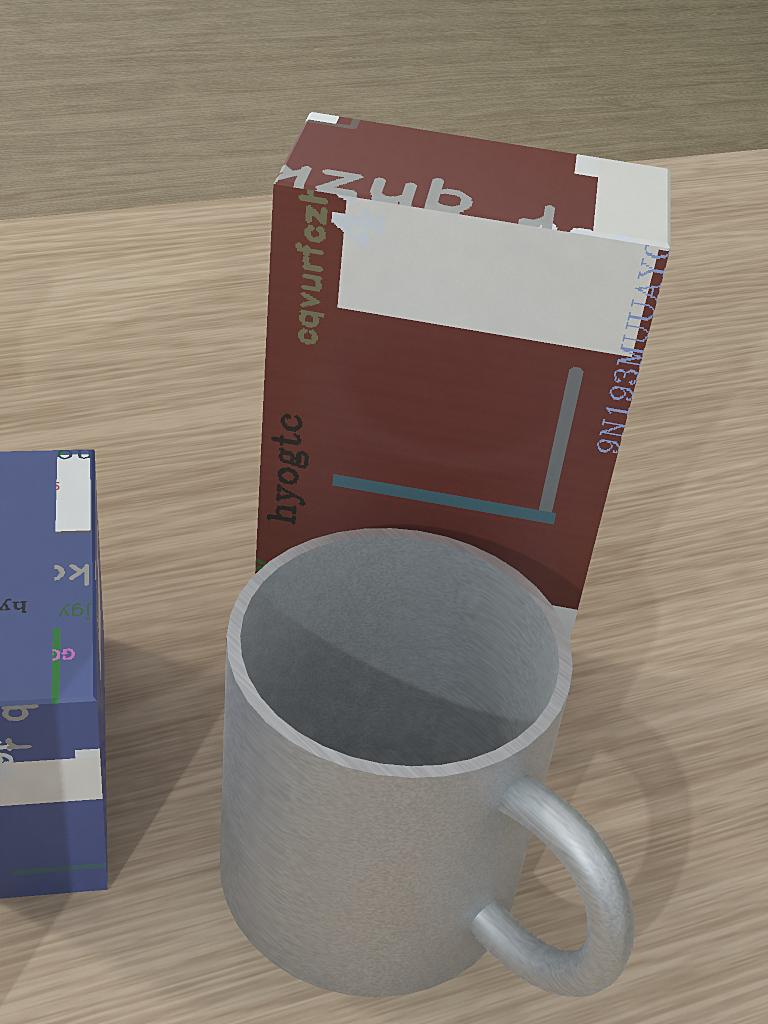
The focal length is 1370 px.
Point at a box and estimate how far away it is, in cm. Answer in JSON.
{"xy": [454, 341], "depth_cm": 31.9}
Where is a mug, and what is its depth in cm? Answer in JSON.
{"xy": [400, 837], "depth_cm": 29.1}
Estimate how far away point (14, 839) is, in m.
0.327
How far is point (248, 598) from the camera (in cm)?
31.4
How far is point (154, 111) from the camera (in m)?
2.328
